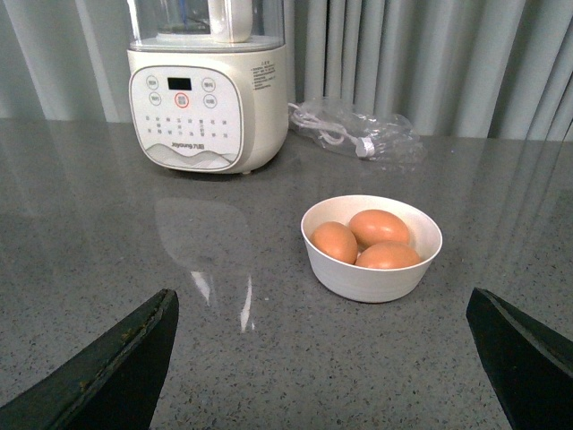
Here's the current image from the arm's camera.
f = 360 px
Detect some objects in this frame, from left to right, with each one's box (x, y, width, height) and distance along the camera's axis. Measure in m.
- white blender: [127, 0, 161, 173]; 0.417 m
- white power cord: [288, 103, 72, 43]; 0.668 m
- clear plastic bag: [289, 98, 138, 65]; 0.629 m
- white bowl: [301, 195, 141, 108]; 0.274 m
- brown egg: [310, 221, 48, 43]; 0.301 m
- brown egg: [348, 210, 62, 38]; 0.322 m
- brown egg: [355, 241, 66, 29]; 0.277 m

